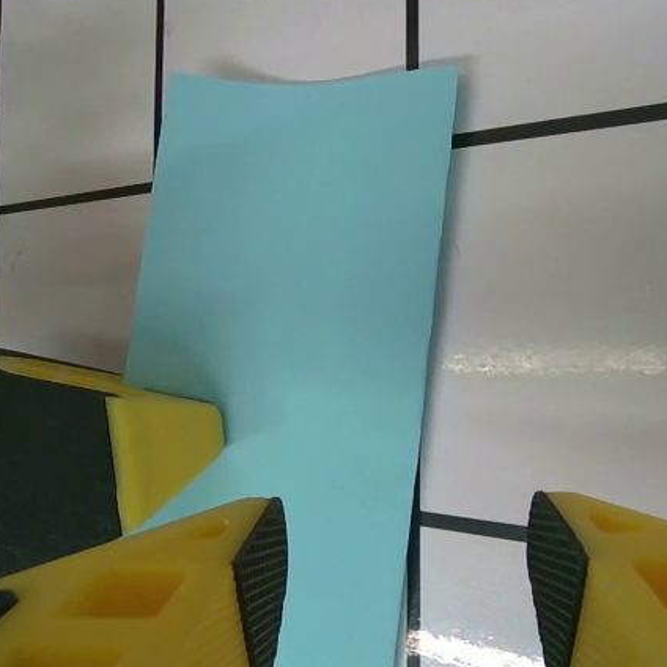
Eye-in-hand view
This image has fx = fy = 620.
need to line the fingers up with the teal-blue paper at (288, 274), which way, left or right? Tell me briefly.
Left!
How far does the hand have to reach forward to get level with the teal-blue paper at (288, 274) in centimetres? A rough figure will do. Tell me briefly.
The teal-blue paper at (288, 274): 10 centimeters.
